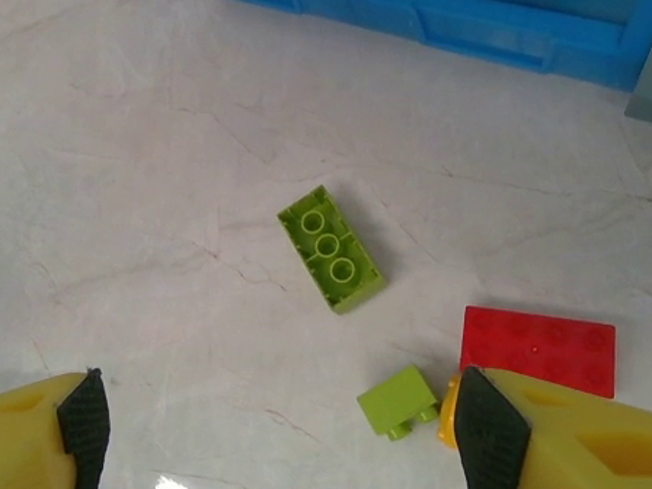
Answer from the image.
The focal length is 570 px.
To have a horizontal scan of the image reach the red lego near (563, 351) before the green brick near (338, 262), should it begin at the right or left edge?
Answer:
right
If you stuck a marker halfway between the green brick near (338, 262) and the red lego near (563, 351), which side of the marker would the green brick near (338, 262) be on, right or left?
Answer:
left
